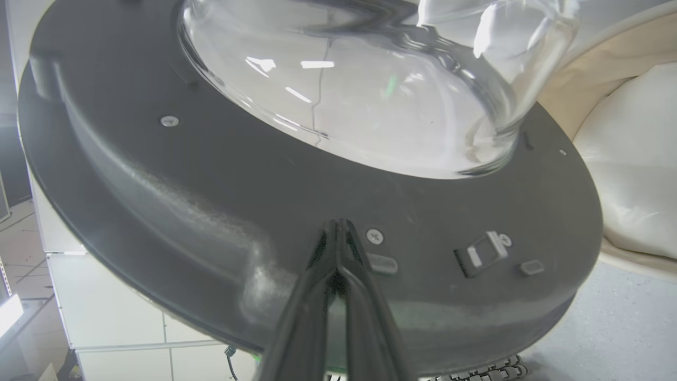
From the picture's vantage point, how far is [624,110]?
33.9 cm

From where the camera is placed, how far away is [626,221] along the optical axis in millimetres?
319
